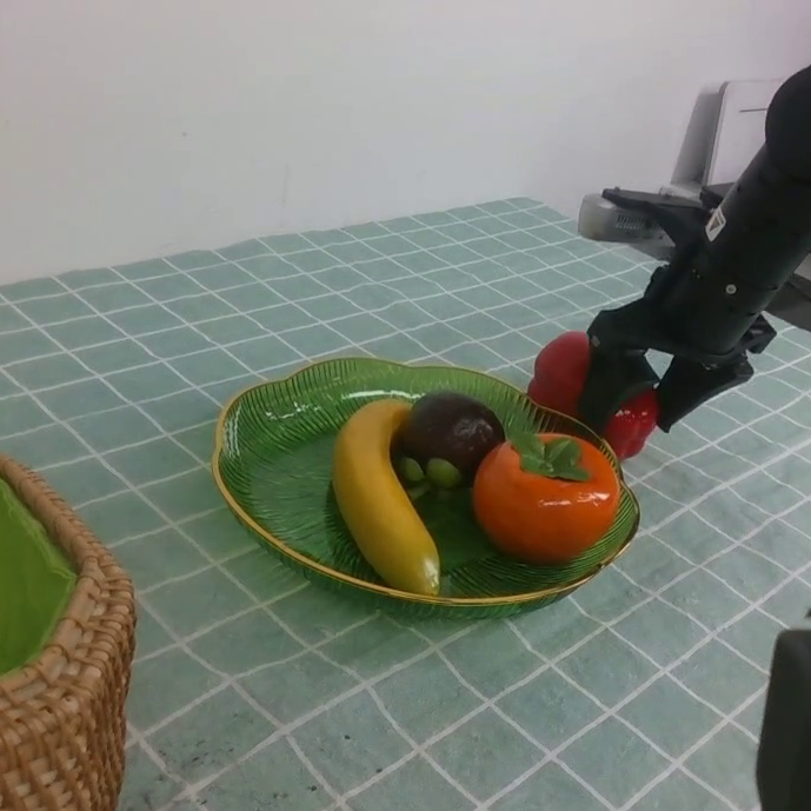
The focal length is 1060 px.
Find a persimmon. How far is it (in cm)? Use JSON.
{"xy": [549, 478], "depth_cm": 57.4}
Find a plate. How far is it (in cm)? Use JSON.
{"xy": [281, 419], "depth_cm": 65.4}
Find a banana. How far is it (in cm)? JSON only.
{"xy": [381, 519], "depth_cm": 56.4}
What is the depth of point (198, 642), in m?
0.499
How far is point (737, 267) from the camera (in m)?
0.595
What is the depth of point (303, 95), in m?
0.880
